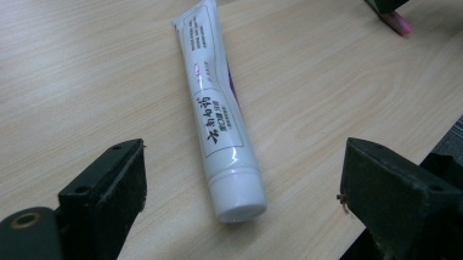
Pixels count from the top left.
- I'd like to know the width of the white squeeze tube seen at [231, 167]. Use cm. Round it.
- 3 centimetres
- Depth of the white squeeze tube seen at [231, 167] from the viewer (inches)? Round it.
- 5 inches
